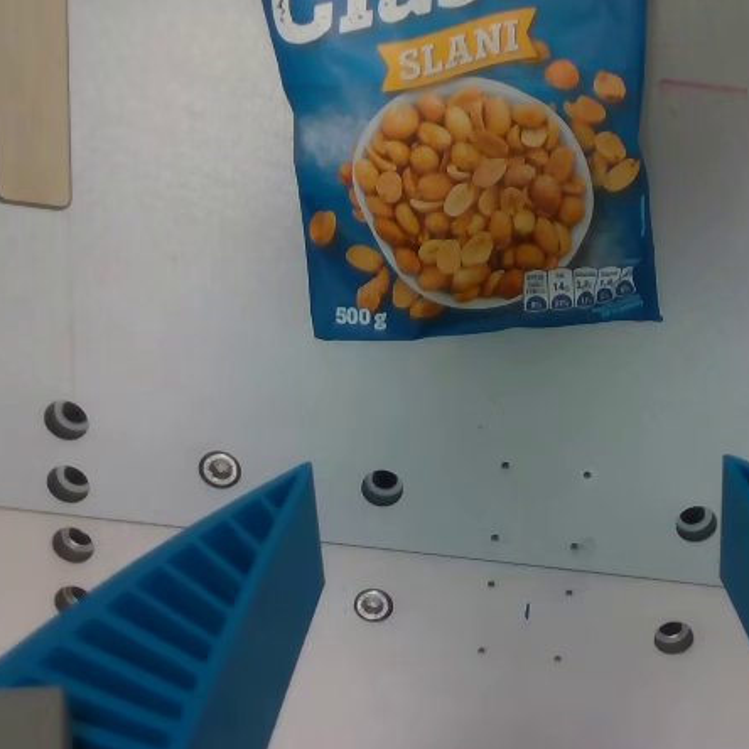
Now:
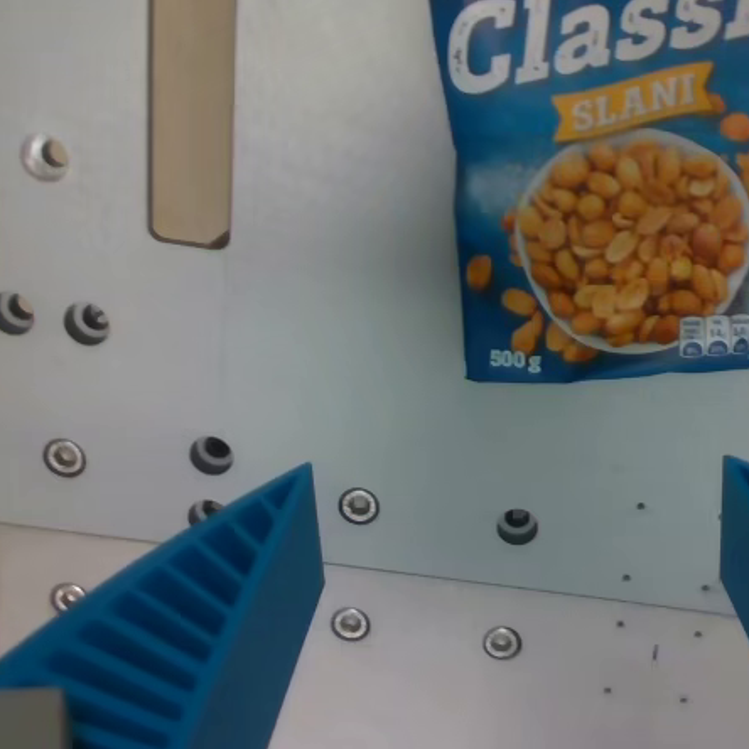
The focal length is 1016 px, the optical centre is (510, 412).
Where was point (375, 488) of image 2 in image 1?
[236, 452]
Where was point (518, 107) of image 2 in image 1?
[345, 56]
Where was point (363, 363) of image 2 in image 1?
[216, 323]
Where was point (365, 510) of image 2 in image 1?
[227, 474]
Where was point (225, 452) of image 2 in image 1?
[81, 417]
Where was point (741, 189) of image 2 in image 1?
[572, 139]
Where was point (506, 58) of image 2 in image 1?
[329, 6]
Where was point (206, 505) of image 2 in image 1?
[67, 471]
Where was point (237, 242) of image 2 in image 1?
[79, 202]
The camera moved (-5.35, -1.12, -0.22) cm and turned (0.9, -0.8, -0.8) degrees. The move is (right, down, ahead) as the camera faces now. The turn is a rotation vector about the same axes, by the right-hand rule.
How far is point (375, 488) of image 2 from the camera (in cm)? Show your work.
Same point in image 1: (236, 452)
Lens distortion: small
Without the rotation = (236, 452) rotated by (-0.9, 0.8, 0.8) degrees = (250, 464)
Shift in x = 250 - 375 = -125 px
Pixels from centre = 250 - 510 = -260 px
Depth = (focal length * move right - pixels from centre * move ahead) / shift = (1016 * (-5.35) - (-260) * (-0.22)) / (-125) = (-5435.6 - 57.2) / (-125) = -5492.8 / (-125) = 43.9 cm
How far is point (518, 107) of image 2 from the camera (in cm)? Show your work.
Same point in image 1: (345, 56)
Lens distortion: small
Without the rotation = (345, 56) rotated by (-0.9, 0.8, 0.8) degrees = (365, 72)
Shift in x = 365 - 518 = -153 px
Pixels from centre = 365 - 510 = -145 px
Depth = (focal length * move right - pixels from centre * move ahead) / shift = (1016 * (-5.35) - (-145) * (-0.22)) / (-153) = (-5435.6 - 31.9) / (-153) = -5467.5 / (-153) = 35.7 cm
